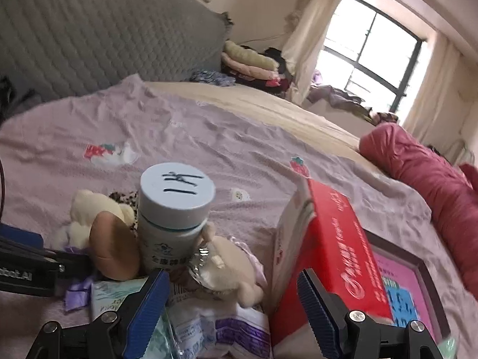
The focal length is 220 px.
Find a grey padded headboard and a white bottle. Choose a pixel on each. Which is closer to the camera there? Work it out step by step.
Grey padded headboard: at (98, 46), depth ≈ 46.2 cm
White bottle: at (176, 193), depth ≈ 12.8 cm
Compare the depths: 12.8 < 46.2
Closer: white bottle
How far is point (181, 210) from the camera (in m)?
0.120
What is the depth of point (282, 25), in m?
1.961
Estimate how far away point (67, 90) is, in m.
0.436
